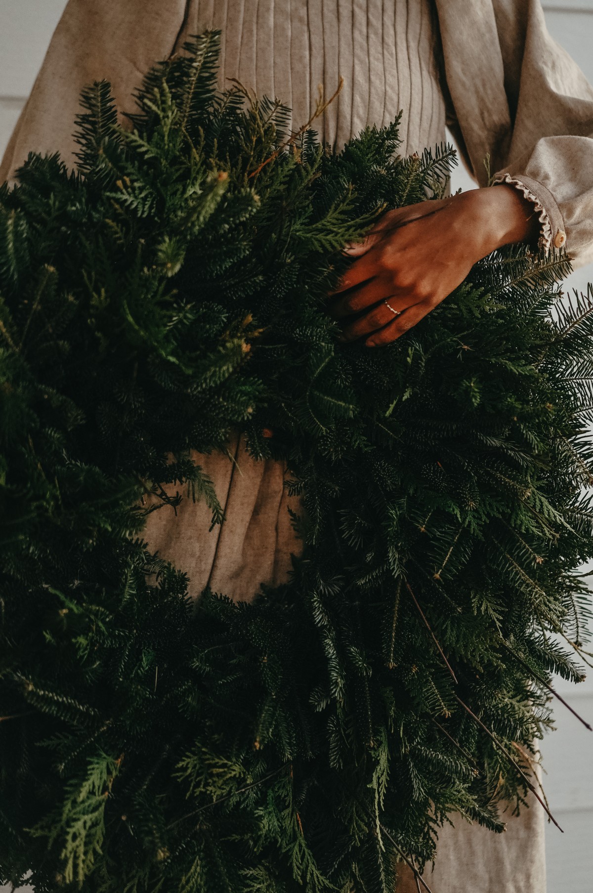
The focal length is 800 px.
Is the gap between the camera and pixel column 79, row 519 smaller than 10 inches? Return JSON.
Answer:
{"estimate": false}
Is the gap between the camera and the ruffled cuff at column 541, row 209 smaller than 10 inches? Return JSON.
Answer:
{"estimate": false}
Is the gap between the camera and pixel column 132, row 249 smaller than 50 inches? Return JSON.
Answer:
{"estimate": true}
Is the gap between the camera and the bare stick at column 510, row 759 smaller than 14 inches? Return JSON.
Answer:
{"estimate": false}
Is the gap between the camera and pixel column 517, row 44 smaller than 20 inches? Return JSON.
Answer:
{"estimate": false}
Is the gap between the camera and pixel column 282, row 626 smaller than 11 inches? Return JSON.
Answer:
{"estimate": false}
